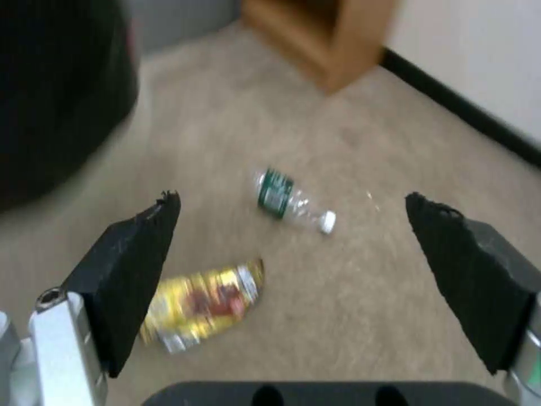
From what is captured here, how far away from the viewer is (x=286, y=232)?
1.755ft

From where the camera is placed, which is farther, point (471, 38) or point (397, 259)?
point (471, 38)

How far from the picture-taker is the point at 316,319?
0.453m

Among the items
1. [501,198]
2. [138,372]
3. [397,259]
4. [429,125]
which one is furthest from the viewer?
[429,125]

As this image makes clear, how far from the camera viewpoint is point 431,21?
32.75 inches

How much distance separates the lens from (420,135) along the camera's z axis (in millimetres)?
790

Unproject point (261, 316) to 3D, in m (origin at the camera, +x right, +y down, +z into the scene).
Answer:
(-0.015, 0.135, 0.441)

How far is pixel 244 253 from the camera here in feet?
1.630

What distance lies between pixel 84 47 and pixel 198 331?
31.1cm

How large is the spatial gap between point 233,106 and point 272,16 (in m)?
0.338

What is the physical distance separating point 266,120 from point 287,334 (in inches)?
16.72

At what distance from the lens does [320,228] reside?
54.7cm

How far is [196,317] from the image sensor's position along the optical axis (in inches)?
16.18

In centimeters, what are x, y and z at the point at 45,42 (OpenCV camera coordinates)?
(-14.3, -7.8, 17.4)

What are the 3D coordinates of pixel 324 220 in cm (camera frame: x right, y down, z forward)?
(10.6, 2.3, 53.9)

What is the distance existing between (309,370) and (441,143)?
0.652m

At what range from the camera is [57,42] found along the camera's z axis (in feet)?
0.585

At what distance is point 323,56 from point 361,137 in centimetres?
21.9

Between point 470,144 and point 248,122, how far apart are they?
0.657 meters

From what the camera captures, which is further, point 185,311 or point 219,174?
point 219,174

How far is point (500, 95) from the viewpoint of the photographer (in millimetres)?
774

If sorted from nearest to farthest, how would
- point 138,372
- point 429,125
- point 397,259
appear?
point 138,372
point 397,259
point 429,125

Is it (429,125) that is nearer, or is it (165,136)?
(165,136)
